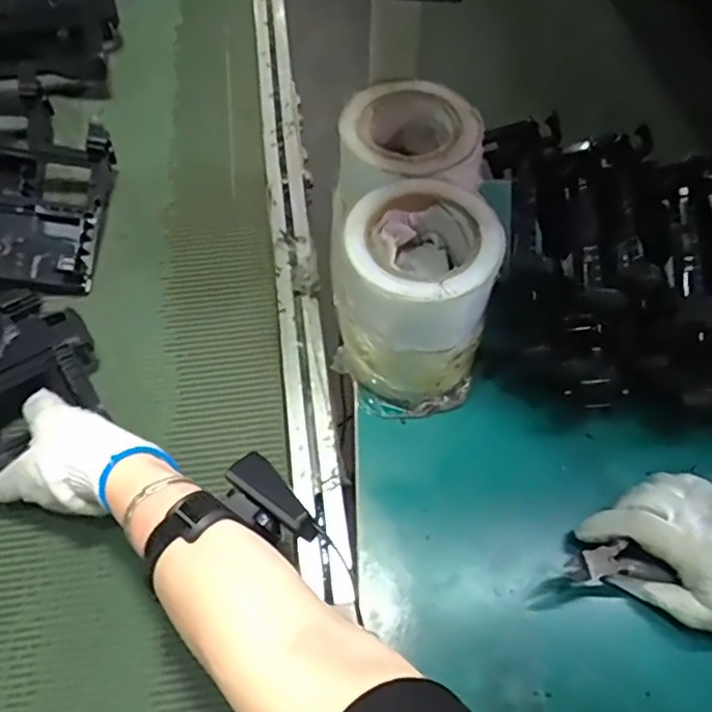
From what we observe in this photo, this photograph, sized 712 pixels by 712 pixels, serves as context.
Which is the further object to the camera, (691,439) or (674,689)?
(691,439)

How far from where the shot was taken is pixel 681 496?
1.646ft

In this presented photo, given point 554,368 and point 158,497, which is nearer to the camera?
point 158,497

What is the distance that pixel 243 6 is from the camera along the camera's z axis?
851mm

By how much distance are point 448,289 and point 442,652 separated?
0.873 ft

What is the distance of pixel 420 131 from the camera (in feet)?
1.884

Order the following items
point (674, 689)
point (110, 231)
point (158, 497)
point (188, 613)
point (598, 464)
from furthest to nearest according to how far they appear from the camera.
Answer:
point (110, 231), point (598, 464), point (674, 689), point (158, 497), point (188, 613)

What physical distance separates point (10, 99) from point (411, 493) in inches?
22.57

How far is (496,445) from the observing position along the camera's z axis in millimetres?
567

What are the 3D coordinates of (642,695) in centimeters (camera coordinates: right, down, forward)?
(20.6, 24.4, 47.7)

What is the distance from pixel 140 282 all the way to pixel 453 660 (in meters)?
0.441

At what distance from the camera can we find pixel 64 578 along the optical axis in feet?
1.735

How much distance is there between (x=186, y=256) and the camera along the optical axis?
2.196 ft

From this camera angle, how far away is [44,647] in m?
0.508

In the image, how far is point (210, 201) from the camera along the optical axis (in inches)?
27.61

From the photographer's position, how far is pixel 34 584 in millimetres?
528

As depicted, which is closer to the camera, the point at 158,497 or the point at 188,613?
the point at 188,613

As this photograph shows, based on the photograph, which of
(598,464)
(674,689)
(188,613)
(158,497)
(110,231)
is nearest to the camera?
(188,613)

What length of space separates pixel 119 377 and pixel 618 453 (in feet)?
1.472

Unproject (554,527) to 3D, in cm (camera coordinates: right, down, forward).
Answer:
(16.0, 13.9, 53.6)

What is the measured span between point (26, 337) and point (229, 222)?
229mm

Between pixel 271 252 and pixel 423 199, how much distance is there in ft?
0.765

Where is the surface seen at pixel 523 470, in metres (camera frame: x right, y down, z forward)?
(0.141, 0.097, 0.560)
